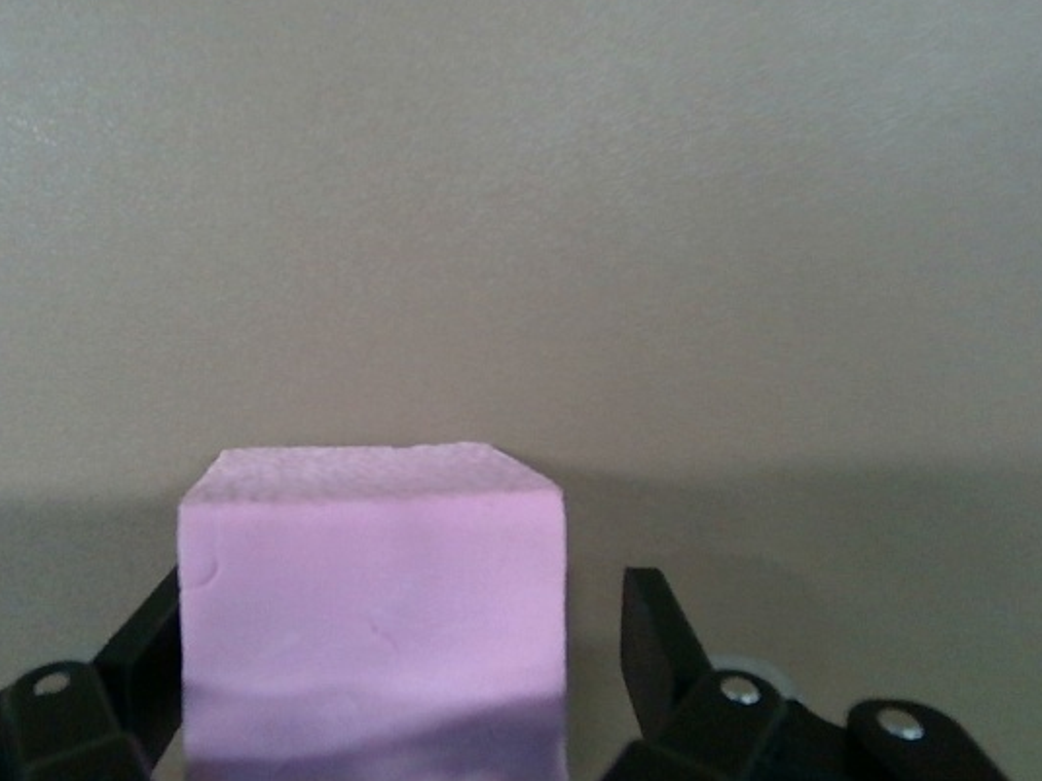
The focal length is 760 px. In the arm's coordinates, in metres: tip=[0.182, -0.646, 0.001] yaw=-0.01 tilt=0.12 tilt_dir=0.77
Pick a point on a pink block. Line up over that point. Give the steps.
Pink block: pixel (372, 591)
Spot straight below the gripper: (420, 611)
Error right in the image ≈ -0.007 m
Error up in the image ≈ 0.022 m
Image right, in the arm's axes = (cos(yaw), sin(yaw)) = (cos(-0.01), sin(-0.01)) = (1.000, -0.010)
Image up, in the arm's axes = (-sin(yaw), cos(yaw)) = (0.010, 1.000)
Move = error right · image right + error up · image up = -0.007 · (1.000, -0.010) + 0.022 · (0.010, 1.000) = (-0.007, 0.022) m
Target = tip + move = (0.182, -0.646) + (-0.007, 0.022) = (0.175, -0.624) m
Length of the move = √((-0.007)² + 0.022²) = 0.023 m
Lined up before moving (within 0.02 m)? 0.023 ≥ 0.02, so no
